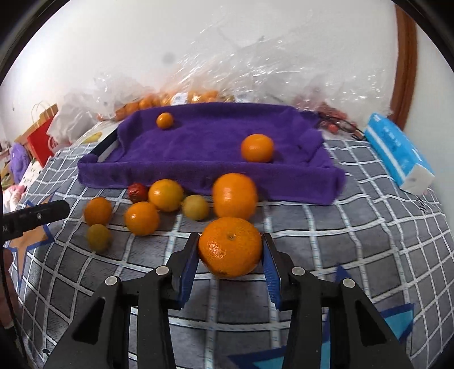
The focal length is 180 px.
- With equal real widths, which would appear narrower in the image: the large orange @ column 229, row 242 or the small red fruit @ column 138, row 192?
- The small red fruit.
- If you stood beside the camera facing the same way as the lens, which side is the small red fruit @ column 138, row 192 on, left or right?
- Left.
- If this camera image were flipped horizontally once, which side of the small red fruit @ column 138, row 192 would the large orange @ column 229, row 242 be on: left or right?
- Left.
